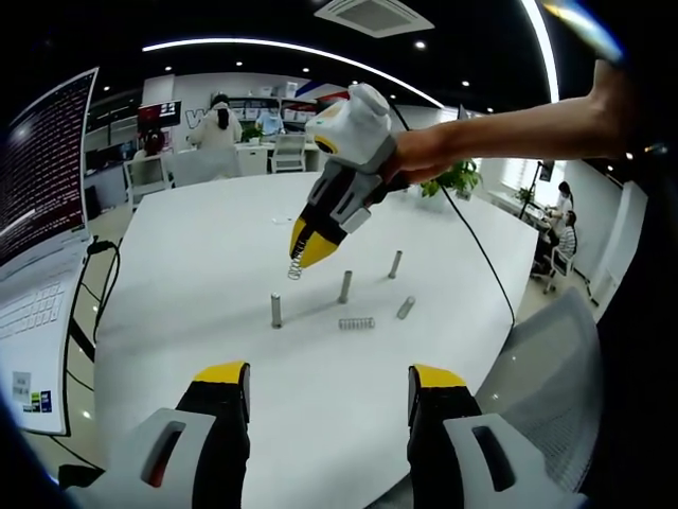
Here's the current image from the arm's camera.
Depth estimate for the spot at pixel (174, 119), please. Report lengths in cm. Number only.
198.3
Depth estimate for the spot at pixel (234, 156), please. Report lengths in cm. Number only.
118.5
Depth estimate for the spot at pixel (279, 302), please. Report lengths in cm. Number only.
27.6
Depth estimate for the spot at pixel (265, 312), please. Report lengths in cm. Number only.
32.2
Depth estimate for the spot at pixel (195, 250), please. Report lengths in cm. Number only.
42.8
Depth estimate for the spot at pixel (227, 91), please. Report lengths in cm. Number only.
383.9
